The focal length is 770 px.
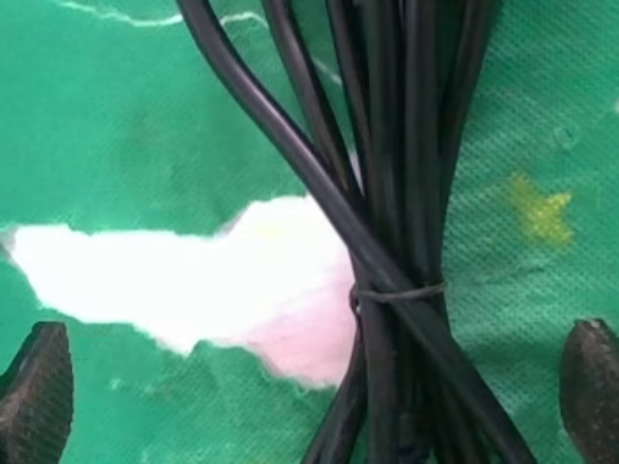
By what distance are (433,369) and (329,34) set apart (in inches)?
3.06

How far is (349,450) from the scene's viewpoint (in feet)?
0.559

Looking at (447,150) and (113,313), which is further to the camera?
(113,313)

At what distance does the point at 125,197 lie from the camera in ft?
0.656

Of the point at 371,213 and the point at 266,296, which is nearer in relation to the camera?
the point at 371,213

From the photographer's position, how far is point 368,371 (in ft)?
0.513

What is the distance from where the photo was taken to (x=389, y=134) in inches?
5.83

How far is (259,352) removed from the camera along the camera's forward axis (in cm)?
19.2

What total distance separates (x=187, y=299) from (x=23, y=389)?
0.235 feet

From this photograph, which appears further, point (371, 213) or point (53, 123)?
point (53, 123)

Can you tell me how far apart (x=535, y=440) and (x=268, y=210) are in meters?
0.083

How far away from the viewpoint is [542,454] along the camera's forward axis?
17.5cm

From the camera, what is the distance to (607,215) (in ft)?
0.557

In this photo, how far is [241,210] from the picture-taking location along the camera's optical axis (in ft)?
0.628

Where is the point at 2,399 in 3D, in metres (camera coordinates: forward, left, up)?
(0.124, 0.051, -0.028)

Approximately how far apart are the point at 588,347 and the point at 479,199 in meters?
0.043

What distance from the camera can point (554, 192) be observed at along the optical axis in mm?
172

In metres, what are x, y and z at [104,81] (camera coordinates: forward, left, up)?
(0.199, 0.053, 0.039)

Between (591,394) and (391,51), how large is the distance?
74 millimetres

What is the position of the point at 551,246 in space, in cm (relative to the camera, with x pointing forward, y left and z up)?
(17.3, -5.3, -0.4)

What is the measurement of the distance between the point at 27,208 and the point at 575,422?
14.9 cm
